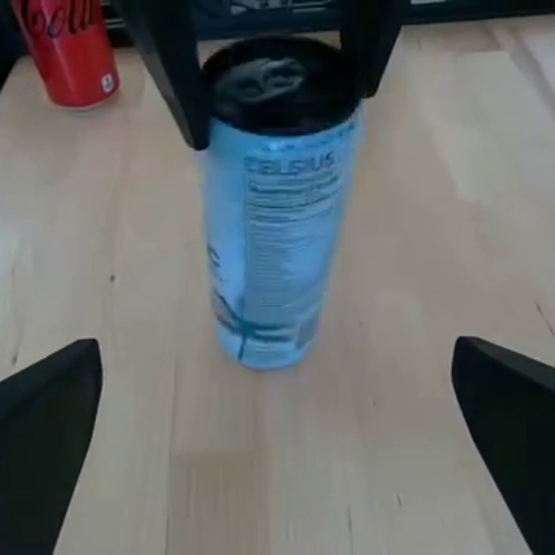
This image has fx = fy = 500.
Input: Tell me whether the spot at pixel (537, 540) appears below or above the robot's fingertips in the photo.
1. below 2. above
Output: 1
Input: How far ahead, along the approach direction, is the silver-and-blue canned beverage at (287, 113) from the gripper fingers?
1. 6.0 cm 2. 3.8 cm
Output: 1
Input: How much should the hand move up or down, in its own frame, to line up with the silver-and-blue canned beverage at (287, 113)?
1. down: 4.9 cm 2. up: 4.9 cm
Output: 2
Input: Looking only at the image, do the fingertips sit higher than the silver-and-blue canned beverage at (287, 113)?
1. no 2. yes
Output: 1
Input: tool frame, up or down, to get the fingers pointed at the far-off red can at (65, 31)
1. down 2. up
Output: 2
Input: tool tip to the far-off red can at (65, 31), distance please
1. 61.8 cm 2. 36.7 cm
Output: 2
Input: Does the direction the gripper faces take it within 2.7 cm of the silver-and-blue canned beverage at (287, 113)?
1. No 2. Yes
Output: 1
